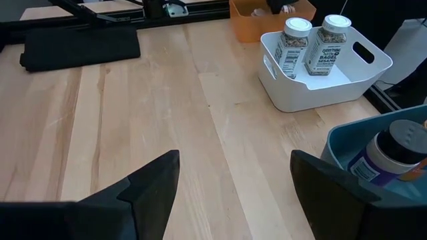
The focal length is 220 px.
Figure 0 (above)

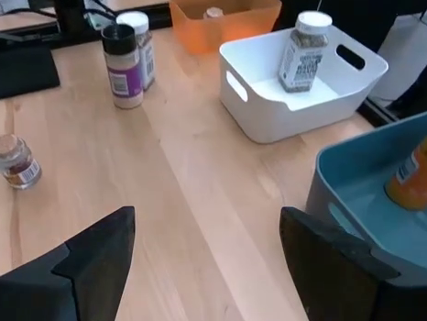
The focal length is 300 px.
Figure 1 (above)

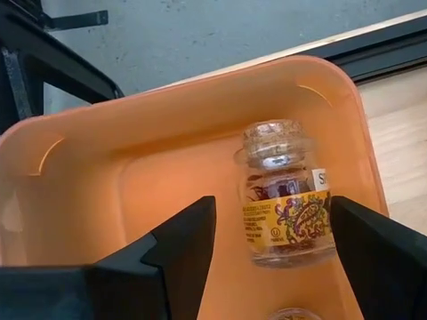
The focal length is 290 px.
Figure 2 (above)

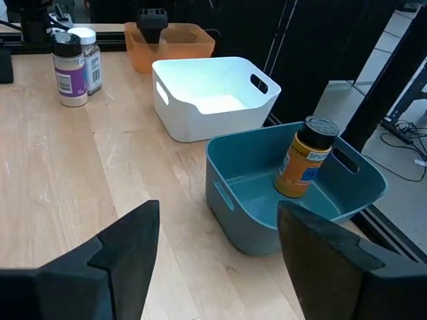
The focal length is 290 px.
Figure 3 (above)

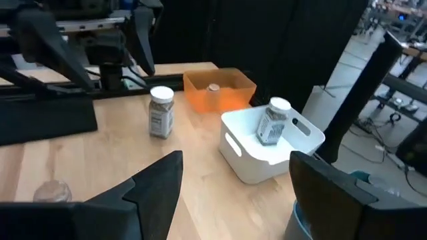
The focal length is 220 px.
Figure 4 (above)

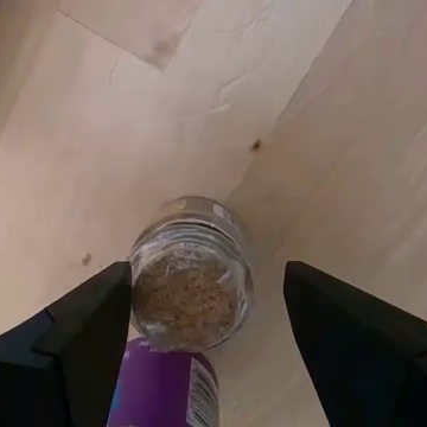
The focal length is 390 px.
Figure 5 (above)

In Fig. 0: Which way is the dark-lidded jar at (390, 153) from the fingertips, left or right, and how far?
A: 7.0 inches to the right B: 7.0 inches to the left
A

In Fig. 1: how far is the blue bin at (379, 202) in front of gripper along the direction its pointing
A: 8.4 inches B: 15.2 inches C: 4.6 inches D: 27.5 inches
A

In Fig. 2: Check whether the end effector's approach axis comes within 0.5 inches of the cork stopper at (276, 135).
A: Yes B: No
B

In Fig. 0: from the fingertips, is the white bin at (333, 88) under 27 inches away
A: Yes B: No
A

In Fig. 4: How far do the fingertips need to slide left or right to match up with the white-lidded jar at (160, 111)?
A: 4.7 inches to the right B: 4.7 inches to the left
B

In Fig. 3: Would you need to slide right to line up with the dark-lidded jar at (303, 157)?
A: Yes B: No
A

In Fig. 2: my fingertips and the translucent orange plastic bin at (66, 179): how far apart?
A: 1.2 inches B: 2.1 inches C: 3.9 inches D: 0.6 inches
C

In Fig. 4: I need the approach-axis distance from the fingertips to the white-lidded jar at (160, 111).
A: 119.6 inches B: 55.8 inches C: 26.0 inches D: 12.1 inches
D

